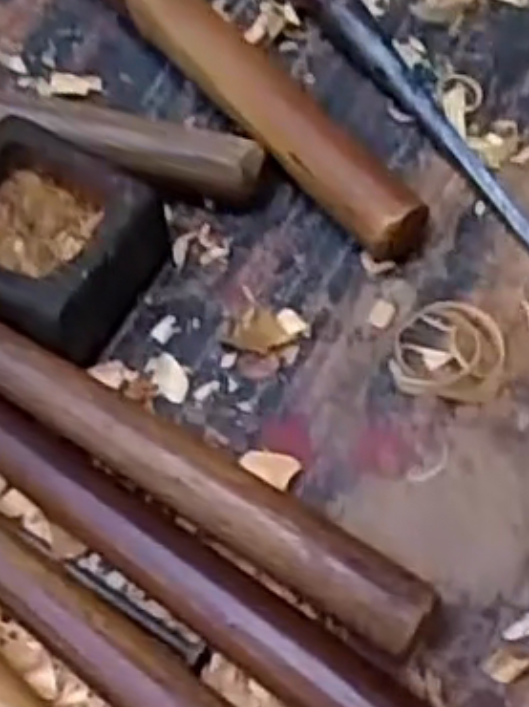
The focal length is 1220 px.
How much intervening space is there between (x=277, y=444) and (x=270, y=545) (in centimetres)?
3.5

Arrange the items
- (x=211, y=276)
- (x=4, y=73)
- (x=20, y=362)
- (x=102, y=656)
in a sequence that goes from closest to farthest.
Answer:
(x=102, y=656), (x=20, y=362), (x=211, y=276), (x=4, y=73)

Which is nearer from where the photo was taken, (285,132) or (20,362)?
(20,362)

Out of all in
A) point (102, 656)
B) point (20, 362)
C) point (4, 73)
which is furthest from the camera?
point (4, 73)

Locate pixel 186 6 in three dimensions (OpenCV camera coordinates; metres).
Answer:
(-0.021, -0.096, 0.344)

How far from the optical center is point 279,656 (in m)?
0.258

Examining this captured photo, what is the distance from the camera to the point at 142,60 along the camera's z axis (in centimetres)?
35.8

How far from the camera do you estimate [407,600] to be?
0.259 metres

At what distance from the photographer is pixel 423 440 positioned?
0.973 ft

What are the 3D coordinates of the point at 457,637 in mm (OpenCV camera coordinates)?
(44, 65, 273)

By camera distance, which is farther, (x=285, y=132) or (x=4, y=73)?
(x=4, y=73)

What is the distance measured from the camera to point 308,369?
12.14 inches

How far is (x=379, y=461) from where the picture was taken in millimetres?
295

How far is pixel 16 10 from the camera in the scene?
36.9cm

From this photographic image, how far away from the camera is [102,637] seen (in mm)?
262

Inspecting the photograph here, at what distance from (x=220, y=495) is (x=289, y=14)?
159mm

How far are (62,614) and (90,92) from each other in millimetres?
154

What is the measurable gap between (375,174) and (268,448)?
0.075m

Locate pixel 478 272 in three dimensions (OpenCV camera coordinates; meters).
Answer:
(0.056, -0.021, 0.317)

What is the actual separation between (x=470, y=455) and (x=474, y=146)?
3.67 inches

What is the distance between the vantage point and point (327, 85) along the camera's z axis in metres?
0.352

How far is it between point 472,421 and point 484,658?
0.059 m
